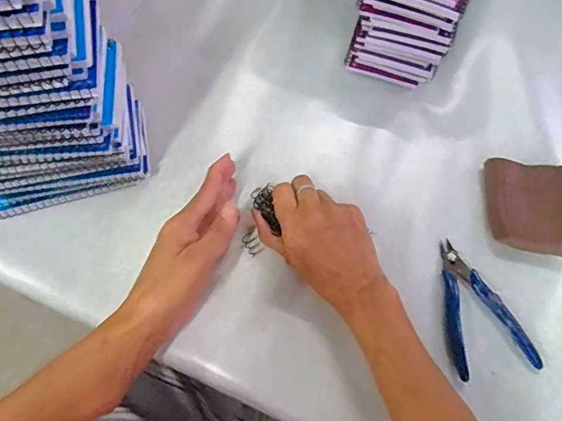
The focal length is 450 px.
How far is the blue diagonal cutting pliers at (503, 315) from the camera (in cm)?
39.2
